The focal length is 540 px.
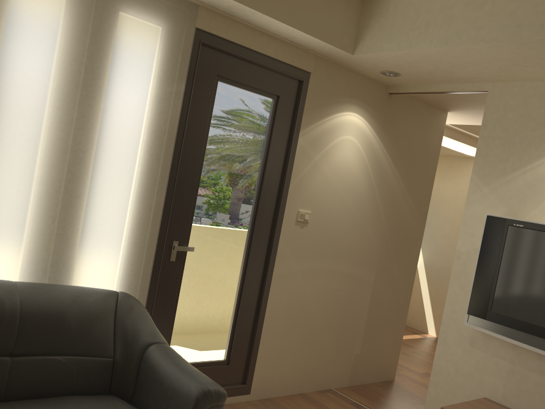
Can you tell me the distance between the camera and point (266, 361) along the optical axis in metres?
4.10

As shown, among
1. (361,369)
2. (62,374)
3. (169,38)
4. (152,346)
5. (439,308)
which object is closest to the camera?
(62,374)

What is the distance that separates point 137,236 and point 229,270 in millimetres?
814

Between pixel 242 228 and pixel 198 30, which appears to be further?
pixel 242 228

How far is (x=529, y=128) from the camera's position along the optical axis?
3.61m

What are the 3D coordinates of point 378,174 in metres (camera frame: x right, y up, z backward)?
(0.90, 0.25, -4.63)

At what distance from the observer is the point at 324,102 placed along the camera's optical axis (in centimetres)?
409

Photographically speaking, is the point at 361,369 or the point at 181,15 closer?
the point at 181,15

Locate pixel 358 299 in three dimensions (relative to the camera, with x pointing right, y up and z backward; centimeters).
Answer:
(75, -82, -470)

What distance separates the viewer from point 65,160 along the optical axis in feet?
9.49

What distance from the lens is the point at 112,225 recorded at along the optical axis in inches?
123

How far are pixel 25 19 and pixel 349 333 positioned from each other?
11.2ft

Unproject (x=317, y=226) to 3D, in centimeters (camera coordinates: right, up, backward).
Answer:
(35, -17, -424)

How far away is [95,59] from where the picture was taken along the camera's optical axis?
9.58ft

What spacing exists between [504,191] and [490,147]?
1.07 ft

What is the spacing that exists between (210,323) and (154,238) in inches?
32.5

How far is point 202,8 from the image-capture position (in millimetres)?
3296

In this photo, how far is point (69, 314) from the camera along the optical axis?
8.63 ft

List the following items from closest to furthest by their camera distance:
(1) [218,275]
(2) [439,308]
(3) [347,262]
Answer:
1. (1) [218,275]
2. (3) [347,262]
3. (2) [439,308]

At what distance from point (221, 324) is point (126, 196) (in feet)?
4.04

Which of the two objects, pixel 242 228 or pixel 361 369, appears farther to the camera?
pixel 361 369

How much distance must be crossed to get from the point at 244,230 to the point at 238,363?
98cm

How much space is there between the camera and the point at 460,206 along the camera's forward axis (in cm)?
746
